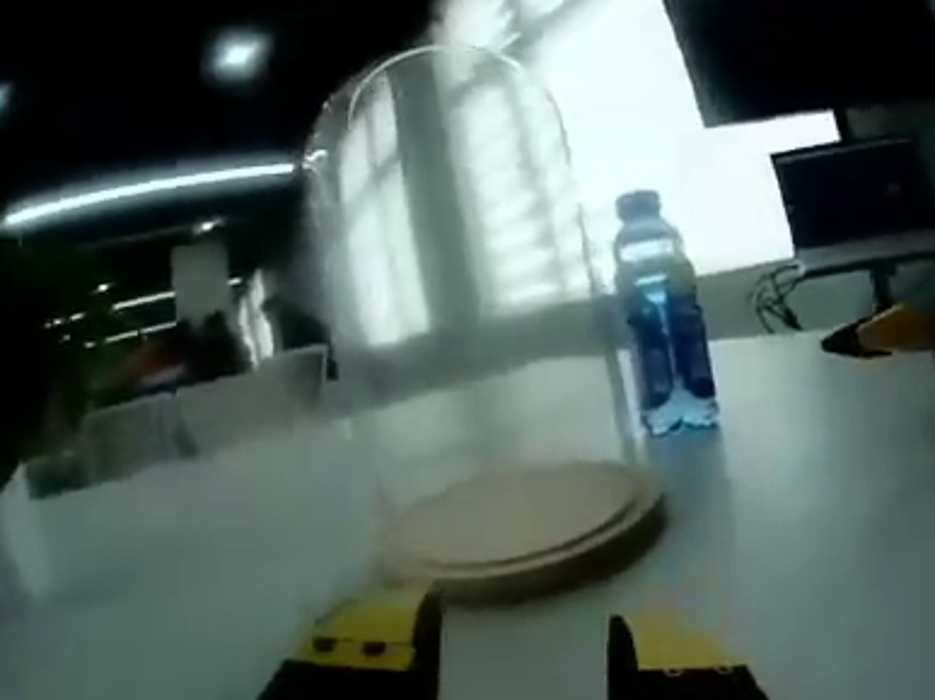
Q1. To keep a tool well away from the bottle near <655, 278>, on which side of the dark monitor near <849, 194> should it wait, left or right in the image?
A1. right

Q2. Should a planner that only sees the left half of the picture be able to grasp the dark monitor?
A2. no

